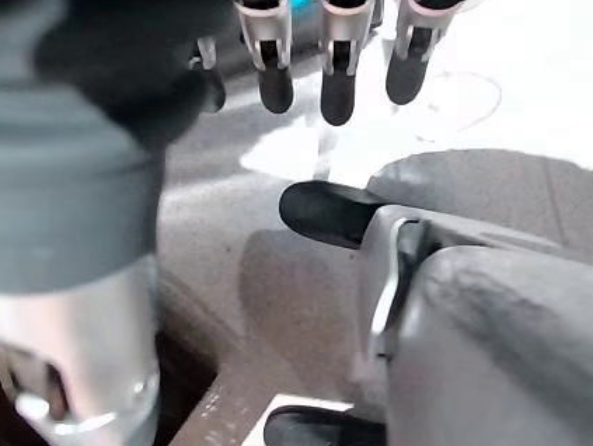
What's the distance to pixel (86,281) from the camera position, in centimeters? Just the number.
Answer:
8.6
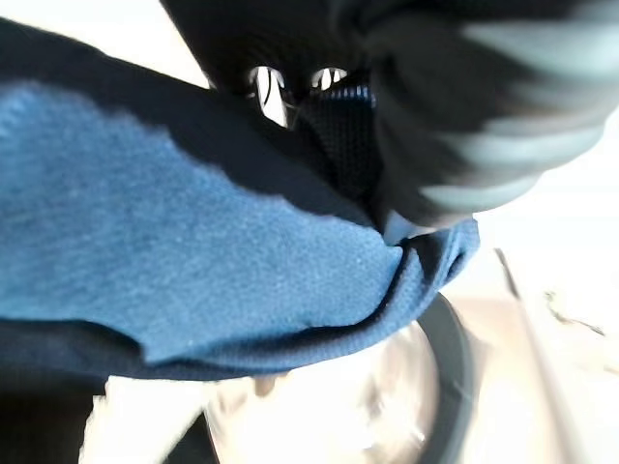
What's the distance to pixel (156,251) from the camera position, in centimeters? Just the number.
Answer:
6.4
